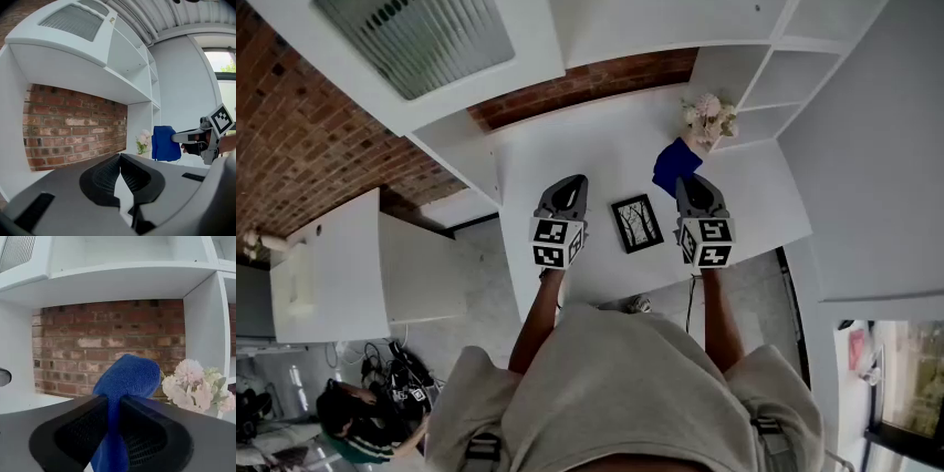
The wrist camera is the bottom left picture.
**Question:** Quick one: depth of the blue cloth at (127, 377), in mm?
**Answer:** 115 millimetres

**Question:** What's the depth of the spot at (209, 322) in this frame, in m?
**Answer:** 0.279 metres

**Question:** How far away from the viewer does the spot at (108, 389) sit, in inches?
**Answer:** 4.4 inches

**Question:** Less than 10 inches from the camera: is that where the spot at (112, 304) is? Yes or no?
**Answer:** no

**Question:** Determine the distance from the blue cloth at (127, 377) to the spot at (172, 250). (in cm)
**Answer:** 55.6 centimetres

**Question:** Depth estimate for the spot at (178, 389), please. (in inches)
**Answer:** 9.0 inches

